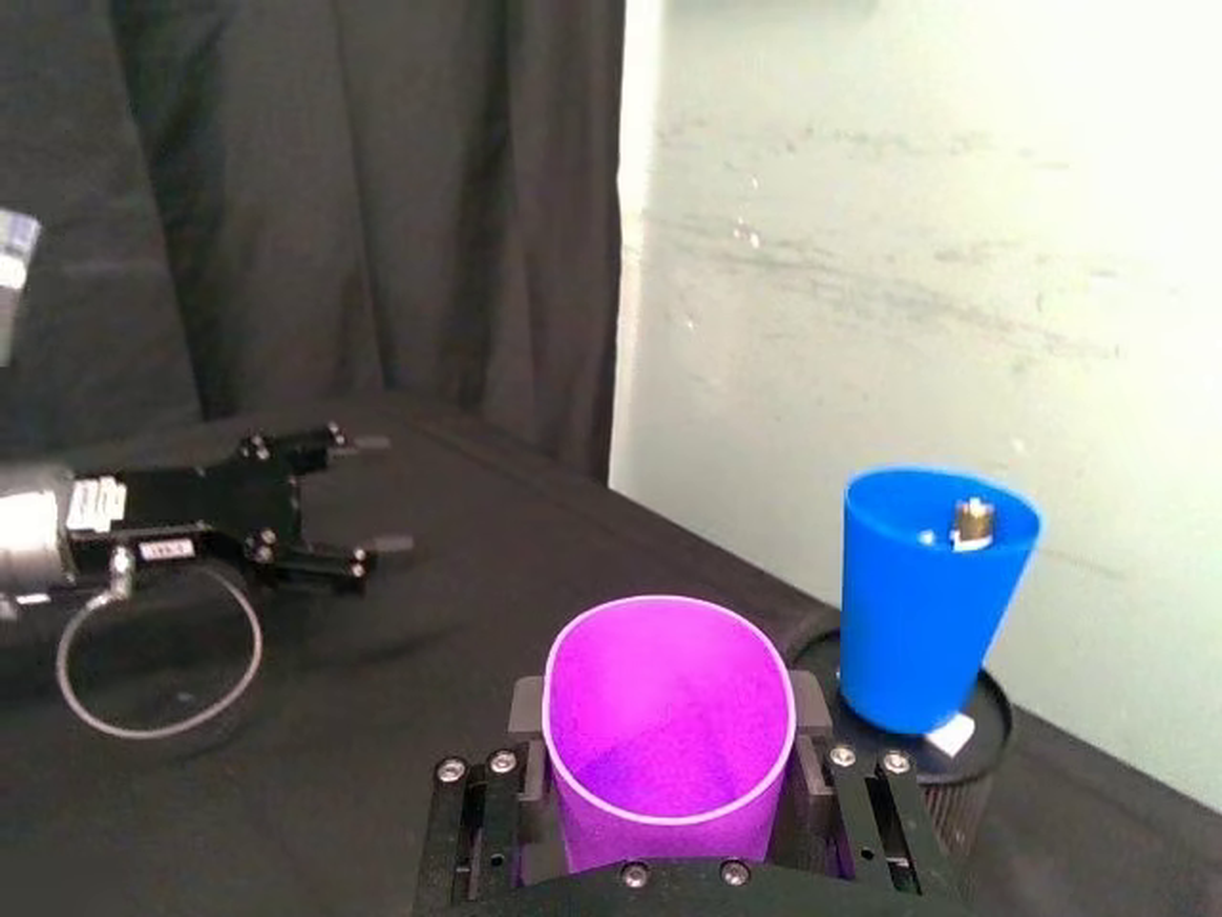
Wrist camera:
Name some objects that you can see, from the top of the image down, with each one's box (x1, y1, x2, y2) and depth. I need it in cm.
- black curtain: [0, 0, 624, 476]; 72.8 cm
- blue plastic cup: [840, 468, 1041, 736]; 24.0 cm
- black round container: [794, 630, 1014, 865]; 25.3 cm

